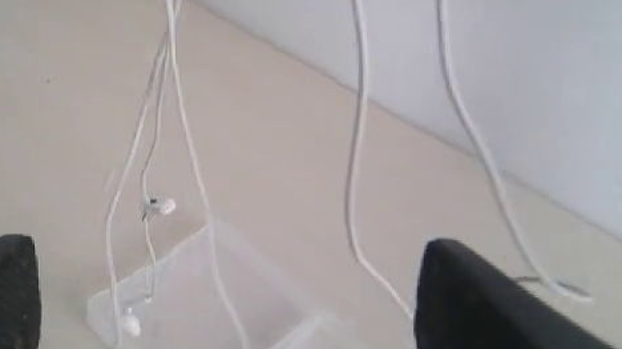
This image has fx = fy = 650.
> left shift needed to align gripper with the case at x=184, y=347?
yes
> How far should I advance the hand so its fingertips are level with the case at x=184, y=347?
0.210 meters
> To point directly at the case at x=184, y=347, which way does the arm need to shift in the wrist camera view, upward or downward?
down
